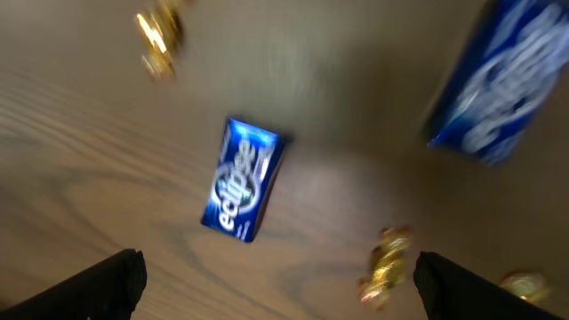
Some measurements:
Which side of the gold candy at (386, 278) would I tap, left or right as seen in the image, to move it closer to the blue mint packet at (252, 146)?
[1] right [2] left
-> [1]
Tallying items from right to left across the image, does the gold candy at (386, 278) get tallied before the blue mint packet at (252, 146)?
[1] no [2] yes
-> [2]
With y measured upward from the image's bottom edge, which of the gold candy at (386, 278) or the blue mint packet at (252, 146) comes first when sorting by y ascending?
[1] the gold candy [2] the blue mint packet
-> [1]
